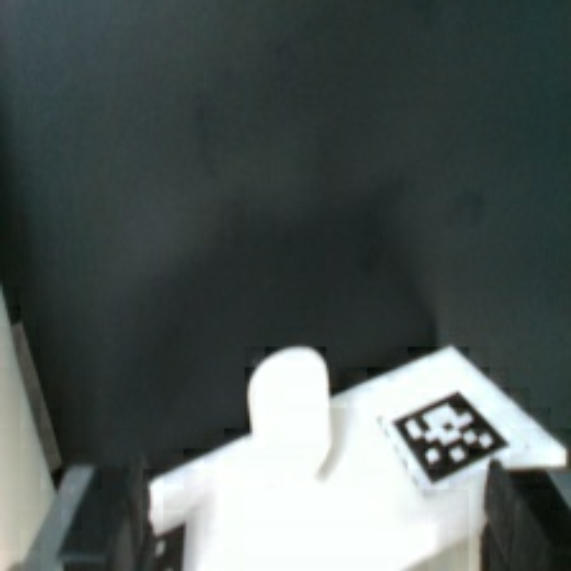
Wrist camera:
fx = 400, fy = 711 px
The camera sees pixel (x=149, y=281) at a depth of 11 cm.
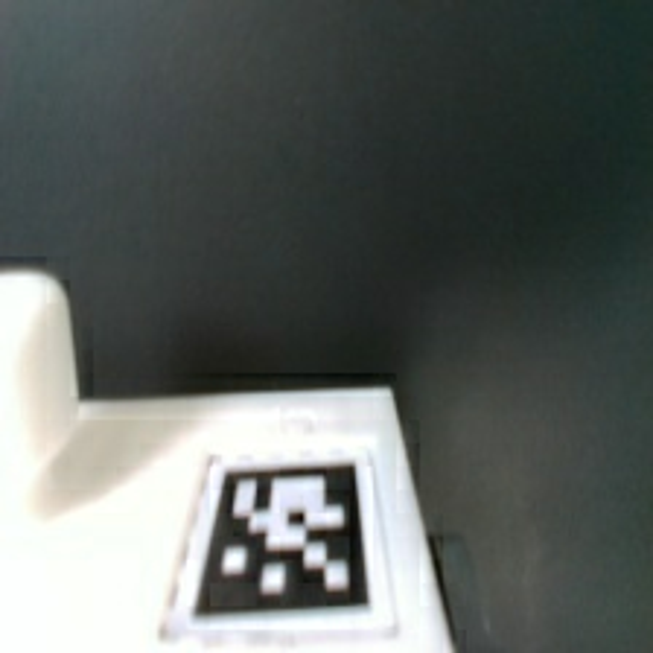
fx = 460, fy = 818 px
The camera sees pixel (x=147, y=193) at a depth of 9 cm.
